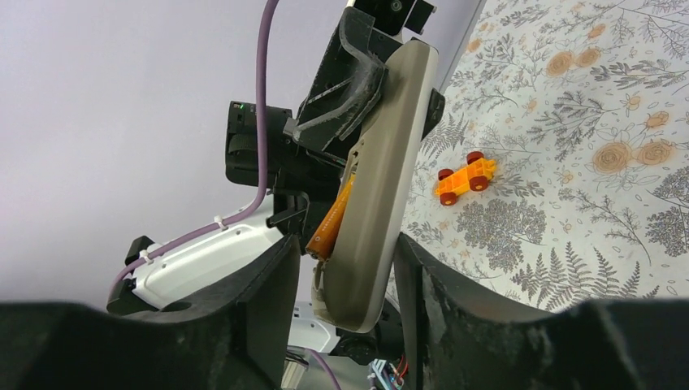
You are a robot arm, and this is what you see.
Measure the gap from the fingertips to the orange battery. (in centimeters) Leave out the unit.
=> 1.0
